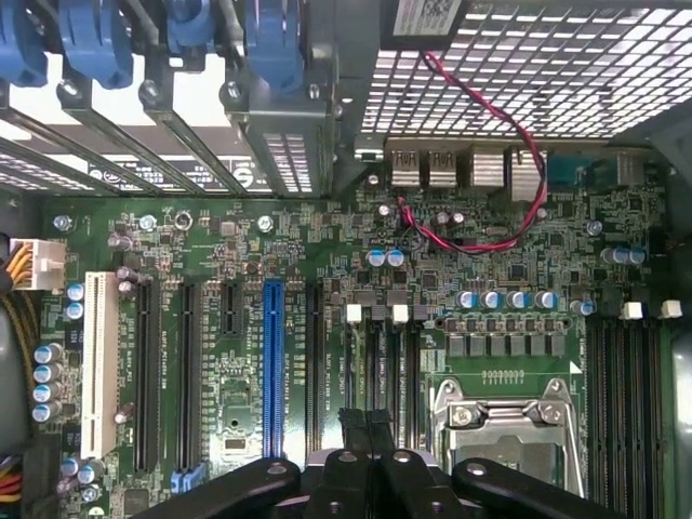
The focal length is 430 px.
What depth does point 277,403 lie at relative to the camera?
20.7 cm

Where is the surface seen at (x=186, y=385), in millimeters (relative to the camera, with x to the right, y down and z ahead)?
(-78, 59, 208)

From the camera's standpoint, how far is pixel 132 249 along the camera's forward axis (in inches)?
8.32

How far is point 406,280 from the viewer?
0.21 meters

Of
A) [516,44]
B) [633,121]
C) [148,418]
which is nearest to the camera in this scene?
[516,44]

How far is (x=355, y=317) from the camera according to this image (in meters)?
0.20

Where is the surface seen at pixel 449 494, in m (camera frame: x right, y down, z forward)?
(0.020, 0.044, 0.082)

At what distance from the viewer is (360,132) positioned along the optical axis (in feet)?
0.59

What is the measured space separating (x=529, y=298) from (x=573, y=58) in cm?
13.0

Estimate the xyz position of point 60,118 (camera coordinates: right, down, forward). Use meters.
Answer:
(-0.078, -0.040, 0.115)

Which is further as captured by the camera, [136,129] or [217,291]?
[217,291]

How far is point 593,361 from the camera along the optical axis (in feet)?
0.71

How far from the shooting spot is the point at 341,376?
21.3 cm

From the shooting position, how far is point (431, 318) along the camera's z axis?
21.6 cm

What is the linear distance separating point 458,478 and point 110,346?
0.17 m

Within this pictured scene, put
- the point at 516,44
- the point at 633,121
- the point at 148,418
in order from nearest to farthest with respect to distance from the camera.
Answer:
the point at 516,44 → the point at 633,121 → the point at 148,418

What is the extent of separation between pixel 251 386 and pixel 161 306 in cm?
6.0

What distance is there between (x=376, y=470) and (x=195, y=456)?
0.456ft

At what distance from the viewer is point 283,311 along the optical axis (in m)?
0.21

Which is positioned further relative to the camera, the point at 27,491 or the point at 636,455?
the point at 636,455

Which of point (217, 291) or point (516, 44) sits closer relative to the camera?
point (516, 44)

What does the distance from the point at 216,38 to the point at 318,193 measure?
10.8 centimetres

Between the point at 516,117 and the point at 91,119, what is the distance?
0.14m
